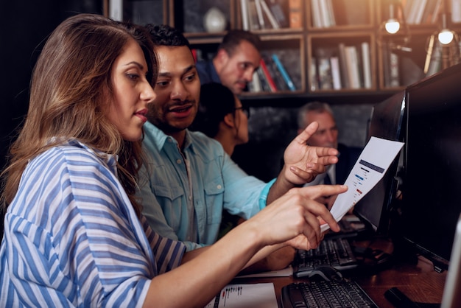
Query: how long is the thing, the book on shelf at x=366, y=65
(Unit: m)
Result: 0.23
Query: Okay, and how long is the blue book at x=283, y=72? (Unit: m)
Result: 0.22
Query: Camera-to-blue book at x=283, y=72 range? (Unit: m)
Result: 3.86
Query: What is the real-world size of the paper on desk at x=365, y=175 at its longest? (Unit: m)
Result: 0.28
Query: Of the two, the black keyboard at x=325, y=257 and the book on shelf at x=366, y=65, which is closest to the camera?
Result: black keyboard
